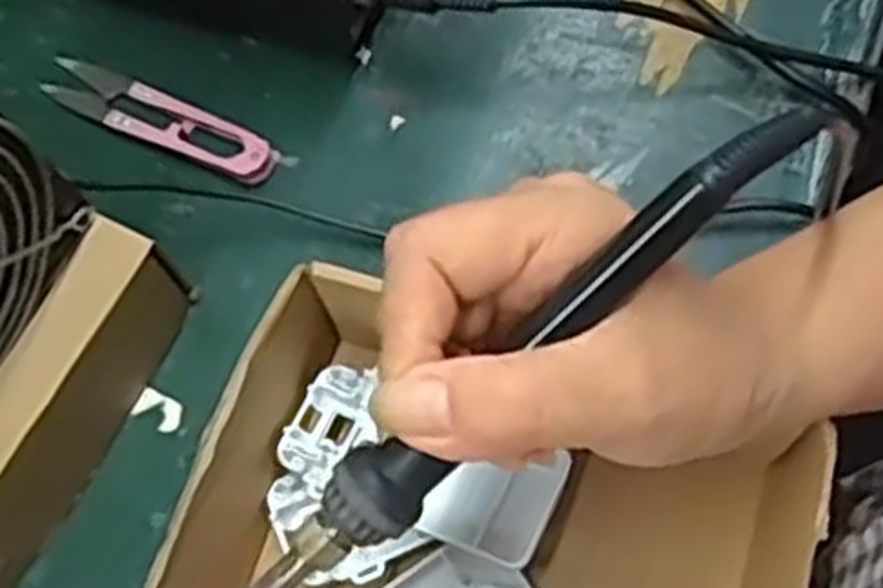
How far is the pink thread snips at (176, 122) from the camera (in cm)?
45.8
